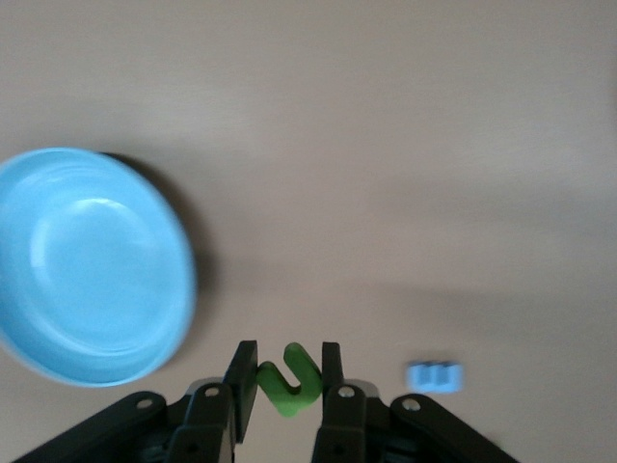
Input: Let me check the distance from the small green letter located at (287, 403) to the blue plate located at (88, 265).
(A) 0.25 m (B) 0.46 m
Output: (A) 0.25 m
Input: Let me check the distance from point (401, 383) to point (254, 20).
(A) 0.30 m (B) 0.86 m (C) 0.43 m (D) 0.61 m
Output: (A) 0.30 m
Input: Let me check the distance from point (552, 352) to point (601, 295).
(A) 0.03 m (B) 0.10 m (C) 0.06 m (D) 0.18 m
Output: (C) 0.06 m
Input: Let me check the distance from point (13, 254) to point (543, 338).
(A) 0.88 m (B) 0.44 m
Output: (B) 0.44 m
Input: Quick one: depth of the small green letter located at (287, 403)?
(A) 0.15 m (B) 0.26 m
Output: (A) 0.15 m
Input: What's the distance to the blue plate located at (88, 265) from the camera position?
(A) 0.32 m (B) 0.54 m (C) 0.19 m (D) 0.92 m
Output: (A) 0.32 m
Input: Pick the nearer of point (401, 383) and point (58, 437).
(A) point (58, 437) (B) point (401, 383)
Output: (A) point (58, 437)
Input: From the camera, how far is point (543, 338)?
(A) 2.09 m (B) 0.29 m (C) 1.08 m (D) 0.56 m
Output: (B) 0.29 m
